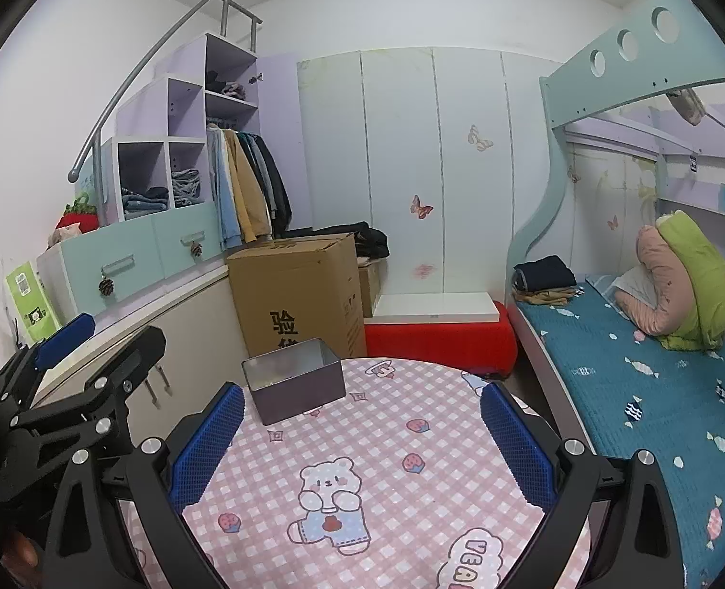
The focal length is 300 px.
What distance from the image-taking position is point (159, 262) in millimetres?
859

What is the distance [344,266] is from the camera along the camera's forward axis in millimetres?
1120

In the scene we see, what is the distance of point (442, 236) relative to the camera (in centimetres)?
157.8

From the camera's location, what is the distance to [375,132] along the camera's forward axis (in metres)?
1.441

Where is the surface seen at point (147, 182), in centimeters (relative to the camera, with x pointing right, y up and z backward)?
(-85.3, 45.3, -88.6)

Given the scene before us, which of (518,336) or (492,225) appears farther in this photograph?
(492,225)

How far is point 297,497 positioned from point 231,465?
4.33 inches

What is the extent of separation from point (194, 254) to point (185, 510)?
0.999m

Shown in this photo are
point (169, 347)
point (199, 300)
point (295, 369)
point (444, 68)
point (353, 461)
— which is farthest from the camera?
point (444, 68)

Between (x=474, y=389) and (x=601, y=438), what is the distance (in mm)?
507

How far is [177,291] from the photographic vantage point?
3.048 ft

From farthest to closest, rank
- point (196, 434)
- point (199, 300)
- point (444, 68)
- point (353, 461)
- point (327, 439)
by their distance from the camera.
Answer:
1. point (444, 68)
2. point (199, 300)
3. point (327, 439)
4. point (353, 461)
5. point (196, 434)

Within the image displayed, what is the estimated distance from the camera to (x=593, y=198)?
127.5cm

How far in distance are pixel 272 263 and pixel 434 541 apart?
0.964m

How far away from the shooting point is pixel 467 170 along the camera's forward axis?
1.422 m

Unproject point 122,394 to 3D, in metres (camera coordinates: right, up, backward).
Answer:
(-0.099, -0.040, -0.087)

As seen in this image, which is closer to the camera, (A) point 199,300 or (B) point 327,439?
(B) point 327,439

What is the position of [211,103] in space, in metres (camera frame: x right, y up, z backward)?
(-0.744, 0.952, -1.098)

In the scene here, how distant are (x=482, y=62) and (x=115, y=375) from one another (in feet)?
6.146

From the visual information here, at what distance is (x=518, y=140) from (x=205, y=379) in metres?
1.868

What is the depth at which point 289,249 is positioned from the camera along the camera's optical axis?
3.439 ft

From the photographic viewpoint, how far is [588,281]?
1419mm
